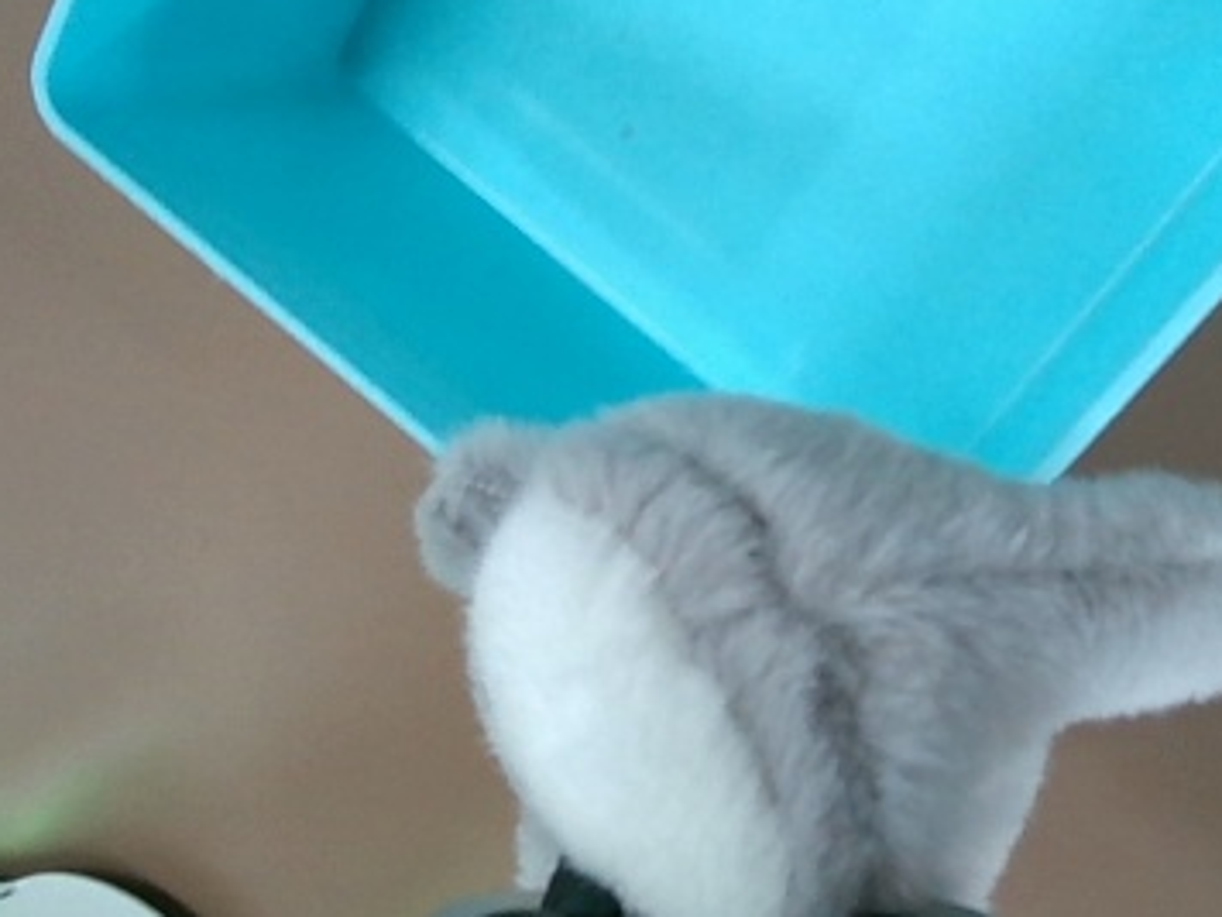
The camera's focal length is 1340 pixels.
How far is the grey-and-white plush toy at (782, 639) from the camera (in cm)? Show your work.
Real size ≈ 6.4 cm
Endpoints: (571, 423), (1005, 868)
Size in pixels = √((1005 - 571)² + (868 - 423)²) = 622 px
Depth = focal length × real size / size in pixels = 1340 × 6.4 / 622 = 13.8 cm
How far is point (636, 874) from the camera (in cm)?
12.4
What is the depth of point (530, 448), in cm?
14.4
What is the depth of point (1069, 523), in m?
0.14
